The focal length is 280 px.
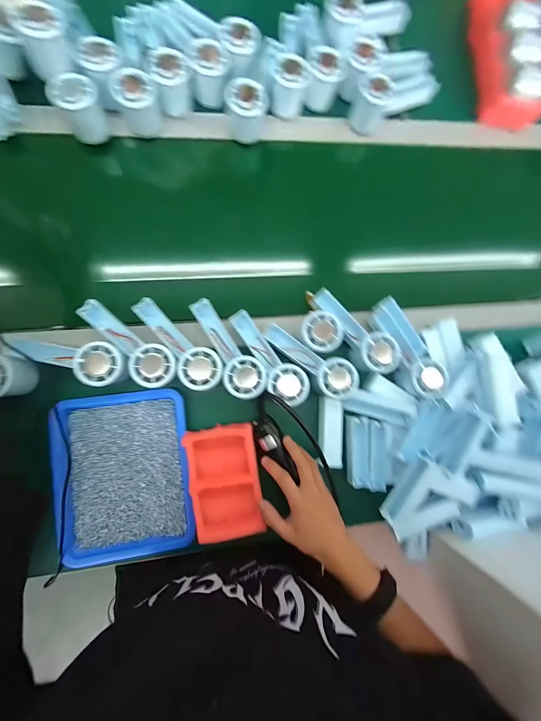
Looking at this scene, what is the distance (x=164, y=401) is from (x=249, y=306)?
55.0cm

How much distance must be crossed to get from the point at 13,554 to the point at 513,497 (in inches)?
25.64

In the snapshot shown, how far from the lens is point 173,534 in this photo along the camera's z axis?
0.395 meters

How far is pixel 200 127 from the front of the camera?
1.561 ft

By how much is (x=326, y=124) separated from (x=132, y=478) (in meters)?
0.666

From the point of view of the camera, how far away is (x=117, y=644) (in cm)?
22.8

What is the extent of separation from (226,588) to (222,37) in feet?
2.403

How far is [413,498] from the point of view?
15.28 inches

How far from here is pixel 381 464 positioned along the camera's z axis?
43.7cm

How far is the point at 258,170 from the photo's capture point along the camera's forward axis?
2.580 ft

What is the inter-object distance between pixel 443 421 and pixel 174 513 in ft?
1.334

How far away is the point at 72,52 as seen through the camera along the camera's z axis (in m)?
0.388

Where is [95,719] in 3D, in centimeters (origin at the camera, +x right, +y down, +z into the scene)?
(-12.3, 25.2, 20.0)

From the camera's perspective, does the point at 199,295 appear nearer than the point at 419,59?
No

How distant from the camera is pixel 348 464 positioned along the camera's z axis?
1.417 feet

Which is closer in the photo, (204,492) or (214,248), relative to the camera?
(204,492)

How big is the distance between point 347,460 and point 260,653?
0.799ft

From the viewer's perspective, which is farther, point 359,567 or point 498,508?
point 498,508

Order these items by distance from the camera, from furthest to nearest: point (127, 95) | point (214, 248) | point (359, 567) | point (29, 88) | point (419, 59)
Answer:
point (214, 248) → point (419, 59) → point (29, 88) → point (127, 95) → point (359, 567)

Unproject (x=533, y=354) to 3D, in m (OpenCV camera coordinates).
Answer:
(0.460, -0.011, 0.498)

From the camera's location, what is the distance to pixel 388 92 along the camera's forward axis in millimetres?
457

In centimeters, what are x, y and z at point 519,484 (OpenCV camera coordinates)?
(34.9, 17.3, 39.8)

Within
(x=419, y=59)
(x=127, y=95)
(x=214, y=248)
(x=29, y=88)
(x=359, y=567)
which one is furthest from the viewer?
(x=214, y=248)
